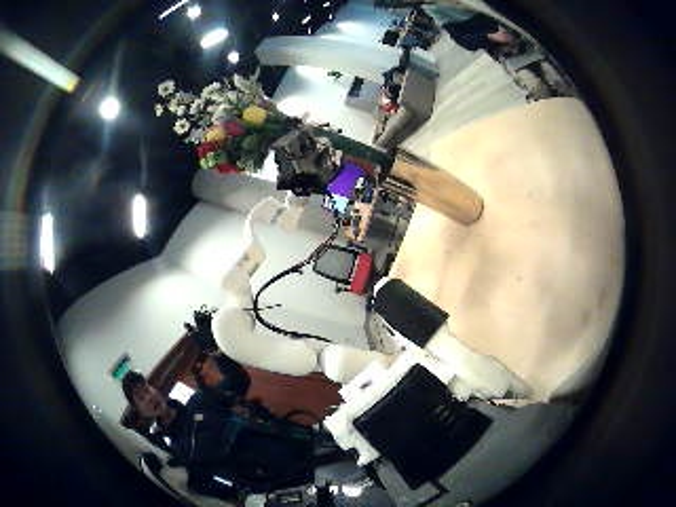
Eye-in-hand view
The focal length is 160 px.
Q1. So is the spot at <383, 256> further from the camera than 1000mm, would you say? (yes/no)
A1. yes

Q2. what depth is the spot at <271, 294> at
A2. Roughly 209.6cm.

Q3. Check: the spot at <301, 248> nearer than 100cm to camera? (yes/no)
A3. no

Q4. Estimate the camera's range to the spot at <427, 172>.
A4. It's about 29.5cm away.

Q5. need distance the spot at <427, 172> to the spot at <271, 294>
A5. They're about 223.6cm apart.

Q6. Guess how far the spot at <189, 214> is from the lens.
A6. It's 239.0cm away.

